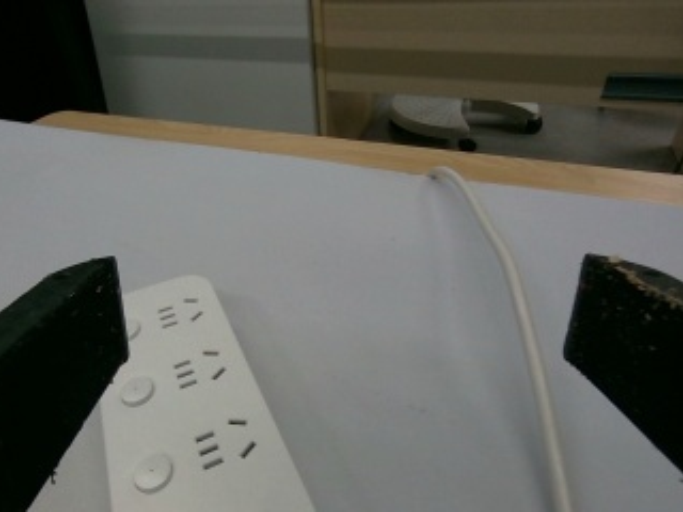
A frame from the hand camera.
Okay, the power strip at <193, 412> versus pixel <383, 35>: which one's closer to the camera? the power strip at <193, 412>
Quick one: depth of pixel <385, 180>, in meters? roughly 0.411 meters
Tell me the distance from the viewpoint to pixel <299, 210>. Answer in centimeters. roughly 37.5 centimeters
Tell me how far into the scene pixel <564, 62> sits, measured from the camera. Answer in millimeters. roughly 1222 millimeters
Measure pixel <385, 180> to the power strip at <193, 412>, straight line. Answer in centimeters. roughly 27.7 centimeters
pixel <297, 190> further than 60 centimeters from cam no
